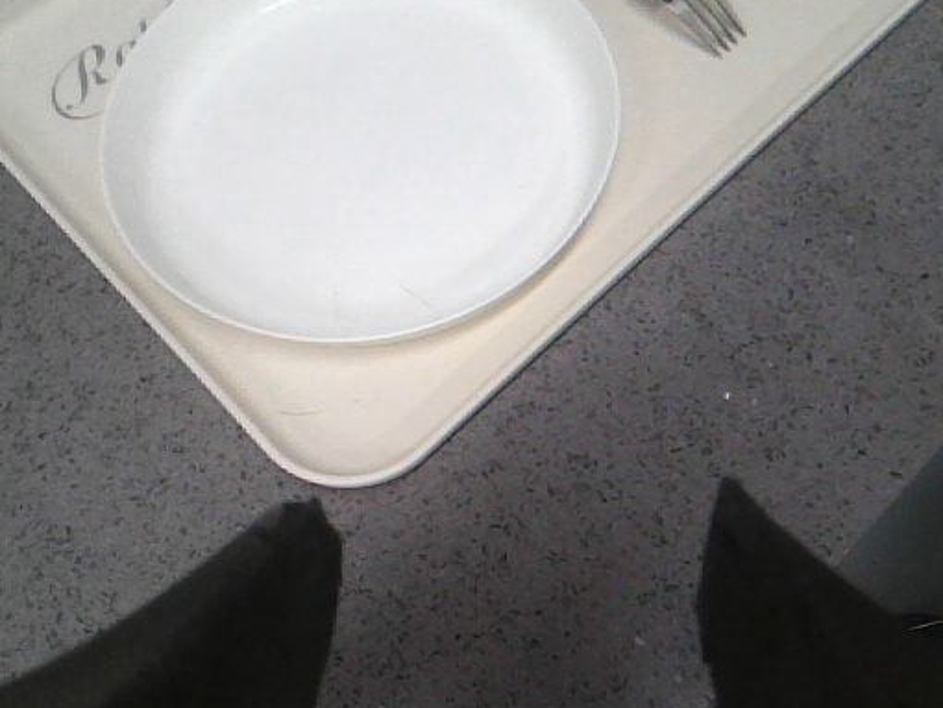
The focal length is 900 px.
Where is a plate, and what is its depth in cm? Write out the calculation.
Position in the image: (355, 146)
Endpoints: (100, 149), (614, 149)
Apparent size = 614 - 100 = 514 px
Physical size ≈ 18.2 cm
Distance from the camera = focal length × physical size / apparent size = 900 × 18.2 / 514 = 31.9 cm
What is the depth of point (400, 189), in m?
0.329
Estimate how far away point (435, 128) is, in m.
0.340
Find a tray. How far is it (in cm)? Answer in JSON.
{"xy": [346, 415], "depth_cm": 29.5}
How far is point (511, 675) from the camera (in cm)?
25.9
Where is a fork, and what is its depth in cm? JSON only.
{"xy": [709, 2], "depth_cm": 36.3}
